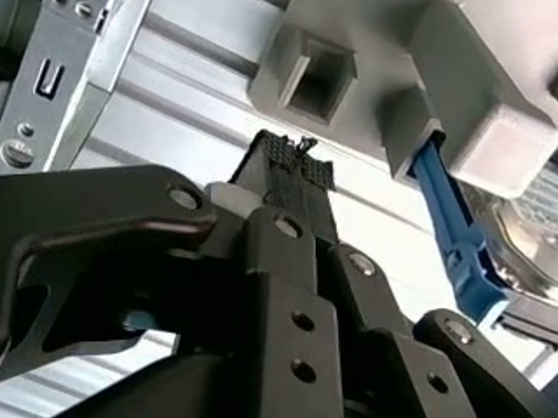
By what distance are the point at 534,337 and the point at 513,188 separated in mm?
60

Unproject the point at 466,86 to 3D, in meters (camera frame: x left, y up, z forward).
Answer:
(-0.068, 0.045, 0.256)

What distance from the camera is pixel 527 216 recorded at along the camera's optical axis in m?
0.29

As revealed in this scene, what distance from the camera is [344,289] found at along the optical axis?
0.391 ft

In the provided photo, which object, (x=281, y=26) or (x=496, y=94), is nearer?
(x=496, y=94)

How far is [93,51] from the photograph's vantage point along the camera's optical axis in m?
0.18

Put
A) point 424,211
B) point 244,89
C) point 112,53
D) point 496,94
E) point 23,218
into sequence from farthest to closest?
point 424,211 > point 244,89 > point 112,53 > point 496,94 > point 23,218

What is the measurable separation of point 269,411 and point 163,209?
0.04 metres

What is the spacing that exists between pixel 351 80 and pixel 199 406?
10.19 inches

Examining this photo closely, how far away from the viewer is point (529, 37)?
0.35 meters

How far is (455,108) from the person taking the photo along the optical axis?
25.3 cm

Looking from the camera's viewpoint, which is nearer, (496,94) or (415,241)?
(496,94)

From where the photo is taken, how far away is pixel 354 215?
41.2 cm

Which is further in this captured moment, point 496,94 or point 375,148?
point 375,148

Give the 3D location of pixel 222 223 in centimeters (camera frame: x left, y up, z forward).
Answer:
(1.0, -0.3, 12.3)

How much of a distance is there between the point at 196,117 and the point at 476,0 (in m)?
0.15

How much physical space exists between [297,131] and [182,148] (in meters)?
0.07

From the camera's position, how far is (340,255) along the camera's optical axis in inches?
5.09

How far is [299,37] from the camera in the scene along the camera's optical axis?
1.108ft

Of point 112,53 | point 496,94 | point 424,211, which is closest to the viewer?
point 496,94

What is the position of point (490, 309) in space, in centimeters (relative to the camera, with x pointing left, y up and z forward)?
(-7.2, -3.4, 23.7)

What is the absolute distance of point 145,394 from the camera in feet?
0.26
